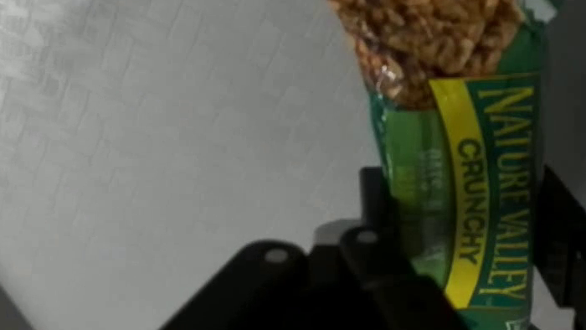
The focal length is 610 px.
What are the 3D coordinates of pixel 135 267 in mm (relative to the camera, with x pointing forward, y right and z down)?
(246, -61, 40)

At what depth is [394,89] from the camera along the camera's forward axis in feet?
0.456

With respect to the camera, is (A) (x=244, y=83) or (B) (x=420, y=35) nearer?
(B) (x=420, y=35)

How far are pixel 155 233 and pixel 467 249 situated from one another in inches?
5.04

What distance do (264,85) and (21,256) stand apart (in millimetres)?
121

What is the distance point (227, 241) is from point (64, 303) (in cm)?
7.6

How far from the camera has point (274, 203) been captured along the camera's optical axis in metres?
0.225

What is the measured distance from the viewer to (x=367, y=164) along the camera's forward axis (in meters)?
0.214

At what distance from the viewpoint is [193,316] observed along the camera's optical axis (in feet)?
0.346

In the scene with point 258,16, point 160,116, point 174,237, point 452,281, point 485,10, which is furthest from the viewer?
point 174,237

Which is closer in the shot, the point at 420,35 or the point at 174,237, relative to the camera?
the point at 420,35

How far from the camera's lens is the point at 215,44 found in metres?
0.196

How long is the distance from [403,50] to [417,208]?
3.9 cm

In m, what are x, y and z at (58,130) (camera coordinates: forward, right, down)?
(0.218, -0.080, -0.012)

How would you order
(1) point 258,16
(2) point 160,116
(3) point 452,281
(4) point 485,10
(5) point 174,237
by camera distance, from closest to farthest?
(4) point 485,10 < (3) point 452,281 < (1) point 258,16 < (2) point 160,116 < (5) point 174,237

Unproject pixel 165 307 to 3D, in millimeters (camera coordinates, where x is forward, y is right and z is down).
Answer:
(256, -51, 58)

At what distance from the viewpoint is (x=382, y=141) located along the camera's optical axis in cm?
14.6

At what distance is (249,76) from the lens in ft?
0.659

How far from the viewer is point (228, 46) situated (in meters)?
0.196

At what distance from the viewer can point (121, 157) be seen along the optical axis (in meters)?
0.221

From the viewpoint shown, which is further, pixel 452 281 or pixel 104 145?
pixel 104 145

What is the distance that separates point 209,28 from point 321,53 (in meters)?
0.036

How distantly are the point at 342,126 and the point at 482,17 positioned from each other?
0.276 feet
